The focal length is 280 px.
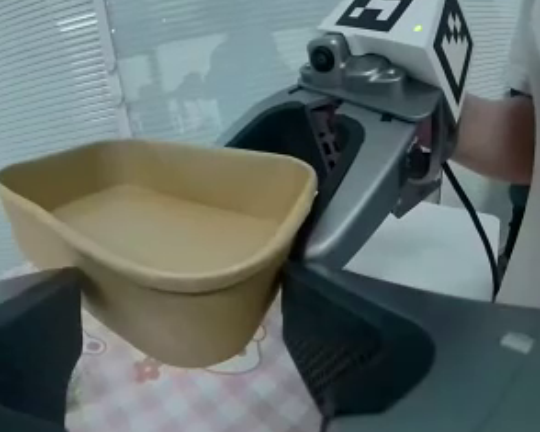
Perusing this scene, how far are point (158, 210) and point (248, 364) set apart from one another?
243mm

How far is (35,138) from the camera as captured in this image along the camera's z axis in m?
0.62

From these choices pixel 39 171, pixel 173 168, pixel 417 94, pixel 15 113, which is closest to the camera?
pixel 39 171

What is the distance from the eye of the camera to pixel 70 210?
0.12 m

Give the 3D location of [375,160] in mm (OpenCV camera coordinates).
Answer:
(49, -23, 129)

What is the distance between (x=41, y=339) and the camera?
0.199 ft

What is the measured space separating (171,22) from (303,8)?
1.297 ft

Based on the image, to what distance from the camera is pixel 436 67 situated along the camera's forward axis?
0.12 meters

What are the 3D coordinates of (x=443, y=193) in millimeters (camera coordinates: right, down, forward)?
(621, -49, 985)

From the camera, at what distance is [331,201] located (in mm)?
121

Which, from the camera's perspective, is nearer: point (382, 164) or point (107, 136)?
point (382, 164)

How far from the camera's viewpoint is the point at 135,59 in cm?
60.8

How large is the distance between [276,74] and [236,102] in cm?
14.6

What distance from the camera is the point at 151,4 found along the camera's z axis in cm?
55.0

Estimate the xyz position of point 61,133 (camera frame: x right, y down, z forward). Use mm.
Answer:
(-607, -216, 637)

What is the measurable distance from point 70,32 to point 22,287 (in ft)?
2.73

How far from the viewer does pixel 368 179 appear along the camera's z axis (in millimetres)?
124

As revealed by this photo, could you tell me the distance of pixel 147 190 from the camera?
144 mm

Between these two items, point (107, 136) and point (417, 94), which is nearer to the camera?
point (417, 94)

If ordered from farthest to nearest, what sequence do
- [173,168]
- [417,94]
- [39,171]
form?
[173,168] > [417,94] > [39,171]

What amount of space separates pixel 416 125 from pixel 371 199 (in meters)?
0.05

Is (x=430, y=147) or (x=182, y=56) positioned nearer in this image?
(x=430, y=147)

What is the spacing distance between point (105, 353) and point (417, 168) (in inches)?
15.03
